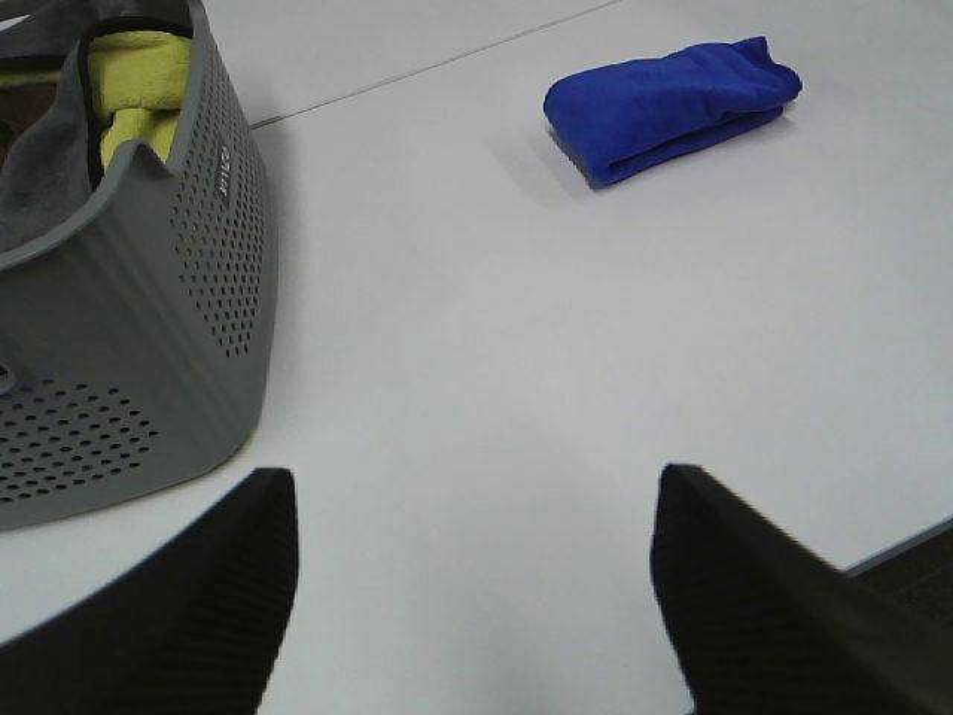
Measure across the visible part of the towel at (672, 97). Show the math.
Physical size ≈ 7.9 cm
Endpoints: (657, 59), (693, 152)
Apparent size = √((693 - 657)² + (152 - 59)²) = 100 px
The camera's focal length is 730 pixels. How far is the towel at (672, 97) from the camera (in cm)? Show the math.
Distance from the camera = focal length × physical size / apparent size = 730 × 7.9 / 100 = 57.7 cm
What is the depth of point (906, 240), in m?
0.483
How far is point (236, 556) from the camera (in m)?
0.092
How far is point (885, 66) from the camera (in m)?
0.608
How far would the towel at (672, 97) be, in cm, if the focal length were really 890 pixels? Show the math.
Distance from the camera = focal length × physical size / apparent size = 890 × 7.9 / 100 = 70.3 cm
